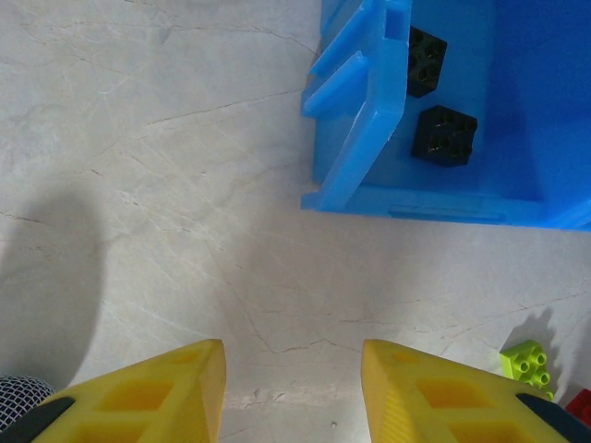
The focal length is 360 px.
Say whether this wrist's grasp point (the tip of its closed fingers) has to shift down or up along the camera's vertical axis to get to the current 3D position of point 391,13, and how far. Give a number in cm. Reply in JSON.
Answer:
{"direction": "up", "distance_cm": 10.8}

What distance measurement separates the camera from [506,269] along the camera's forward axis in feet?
0.90

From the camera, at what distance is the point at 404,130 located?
0.804 ft

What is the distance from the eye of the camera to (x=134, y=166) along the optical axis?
0.21 m

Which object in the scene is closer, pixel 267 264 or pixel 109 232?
pixel 109 232

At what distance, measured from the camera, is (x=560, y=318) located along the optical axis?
0.29 meters

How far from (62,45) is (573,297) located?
1.318 feet

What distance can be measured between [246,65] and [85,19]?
0.298 feet

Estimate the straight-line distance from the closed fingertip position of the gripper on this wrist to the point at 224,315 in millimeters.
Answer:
141

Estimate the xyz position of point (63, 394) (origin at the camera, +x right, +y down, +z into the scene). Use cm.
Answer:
(-4.1, 3.1, 6.5)

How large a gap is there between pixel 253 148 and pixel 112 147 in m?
0.08

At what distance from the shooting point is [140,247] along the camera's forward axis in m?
0.21

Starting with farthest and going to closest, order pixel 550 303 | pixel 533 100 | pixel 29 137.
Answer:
1. pixel 550 303
2. pixel 533 100
3. pixel 29 137

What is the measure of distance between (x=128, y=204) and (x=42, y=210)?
4.5cm

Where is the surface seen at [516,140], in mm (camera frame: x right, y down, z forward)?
(147, -53, 233)

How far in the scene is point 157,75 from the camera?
0.687 ft

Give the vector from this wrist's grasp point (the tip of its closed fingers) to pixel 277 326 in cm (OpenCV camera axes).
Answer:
(-0.9, 3.2, 14.1)

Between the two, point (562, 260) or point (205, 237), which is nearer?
point (205, 237)

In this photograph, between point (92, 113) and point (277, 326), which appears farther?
point (277, 326)

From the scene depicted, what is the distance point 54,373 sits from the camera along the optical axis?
8.01 inches

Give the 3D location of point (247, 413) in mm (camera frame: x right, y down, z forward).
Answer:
(-28, 122, 232)

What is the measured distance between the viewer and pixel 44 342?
0.20m

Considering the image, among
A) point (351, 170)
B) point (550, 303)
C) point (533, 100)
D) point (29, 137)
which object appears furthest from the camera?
point (550, 303)

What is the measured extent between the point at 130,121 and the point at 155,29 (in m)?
0.06

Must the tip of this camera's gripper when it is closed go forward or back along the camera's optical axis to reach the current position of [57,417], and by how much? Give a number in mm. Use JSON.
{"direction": "back", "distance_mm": 35}

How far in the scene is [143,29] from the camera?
0.21 meters

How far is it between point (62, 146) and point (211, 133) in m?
0.08
